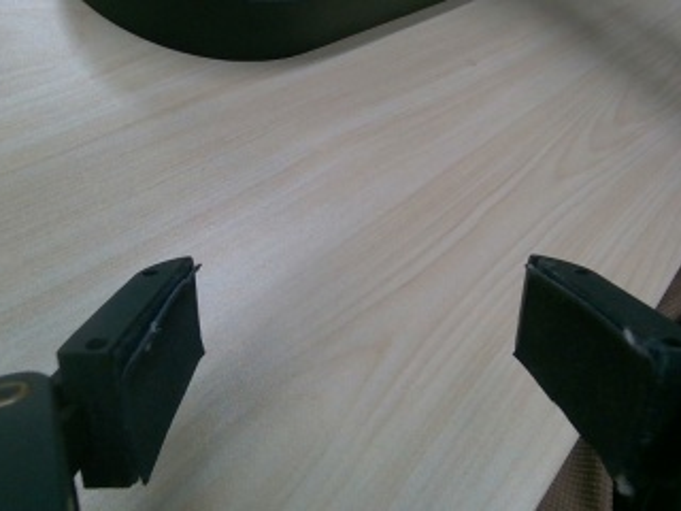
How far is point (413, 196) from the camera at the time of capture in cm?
19.9

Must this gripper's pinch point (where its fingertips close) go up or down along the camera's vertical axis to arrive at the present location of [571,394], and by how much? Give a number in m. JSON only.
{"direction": "down", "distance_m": 0.018}

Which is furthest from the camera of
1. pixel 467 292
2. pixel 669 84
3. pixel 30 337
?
pixel 669 84

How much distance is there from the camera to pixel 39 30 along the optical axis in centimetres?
17.4

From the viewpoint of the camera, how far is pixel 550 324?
0.301 feet

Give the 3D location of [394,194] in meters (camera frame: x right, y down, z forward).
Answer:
(0.022, -0.025, 0.196)

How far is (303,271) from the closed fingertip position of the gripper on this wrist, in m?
0.053

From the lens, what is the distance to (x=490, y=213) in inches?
8.23

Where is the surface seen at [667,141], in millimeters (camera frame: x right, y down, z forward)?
(200, -70, 293)

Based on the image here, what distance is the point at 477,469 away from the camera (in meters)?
0.151

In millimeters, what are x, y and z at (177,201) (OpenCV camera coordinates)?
(-58, -19, 160)

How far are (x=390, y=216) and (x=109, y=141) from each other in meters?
0.110

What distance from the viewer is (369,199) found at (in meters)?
0.190

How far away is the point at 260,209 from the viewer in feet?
0.558

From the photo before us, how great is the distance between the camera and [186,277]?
88 mm

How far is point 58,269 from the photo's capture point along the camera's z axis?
0.135m

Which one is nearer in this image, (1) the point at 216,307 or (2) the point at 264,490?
(2) the point at 264,490

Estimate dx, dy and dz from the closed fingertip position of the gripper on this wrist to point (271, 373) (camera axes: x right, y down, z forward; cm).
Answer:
(-2.5, 2.9, 2.9)

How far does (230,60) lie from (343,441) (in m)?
0.163

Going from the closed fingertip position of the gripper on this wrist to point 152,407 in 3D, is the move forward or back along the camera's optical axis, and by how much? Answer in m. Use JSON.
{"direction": "back", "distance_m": 0.040}

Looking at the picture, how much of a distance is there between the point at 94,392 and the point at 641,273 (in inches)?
9.38

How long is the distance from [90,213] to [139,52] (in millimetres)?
81

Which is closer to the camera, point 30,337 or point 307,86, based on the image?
point 30,337

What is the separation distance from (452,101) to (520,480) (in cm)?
17.5

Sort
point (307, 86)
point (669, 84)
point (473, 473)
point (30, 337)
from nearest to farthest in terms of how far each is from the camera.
point (30, 337), point (473, 473), point (307, 86), point (669, 84)

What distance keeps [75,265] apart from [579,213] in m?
0.220

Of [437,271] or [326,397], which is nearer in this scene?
[326,397]
